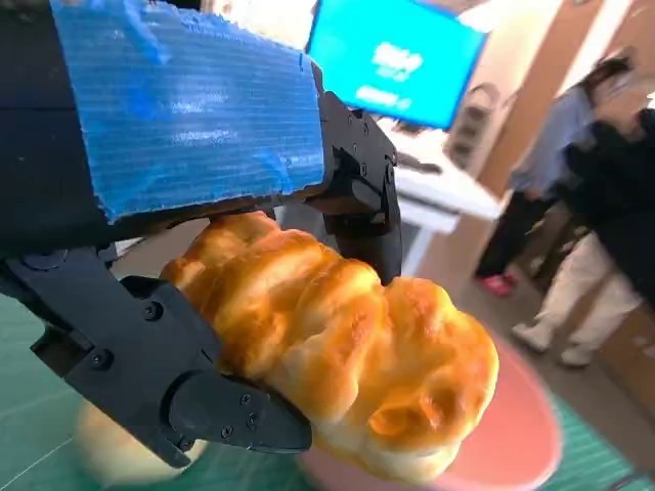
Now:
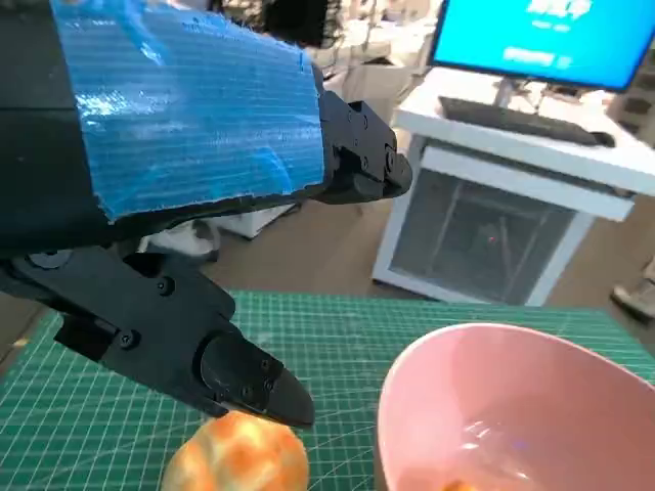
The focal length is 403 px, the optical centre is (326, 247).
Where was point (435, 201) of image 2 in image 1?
[306, 218]
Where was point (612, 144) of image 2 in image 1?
[441, 173]
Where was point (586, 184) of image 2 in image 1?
[426, 203]
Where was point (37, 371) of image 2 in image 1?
out of view
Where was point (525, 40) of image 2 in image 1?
[374, 83]
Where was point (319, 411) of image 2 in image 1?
hidden
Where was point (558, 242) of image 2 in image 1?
[408, 253]
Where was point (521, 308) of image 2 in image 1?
hidden
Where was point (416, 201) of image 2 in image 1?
[288, 218]
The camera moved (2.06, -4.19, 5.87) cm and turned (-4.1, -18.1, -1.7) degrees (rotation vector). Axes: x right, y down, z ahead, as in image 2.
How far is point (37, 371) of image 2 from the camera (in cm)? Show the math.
Match in image 1: out of view, so can't triangulate
Depth ≈ 28.2 cm
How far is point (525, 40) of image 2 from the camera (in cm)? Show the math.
Match in image 1: (374, 83)
Lens distortion: small
Without the rotation = (374, 83) rotated by (4.1, 18.1, 1.7) degrees = (524, 33)
Parallax in y = 33 - 40 = -7 px, too small to triangulate
Depth ≈ 89.7 cm
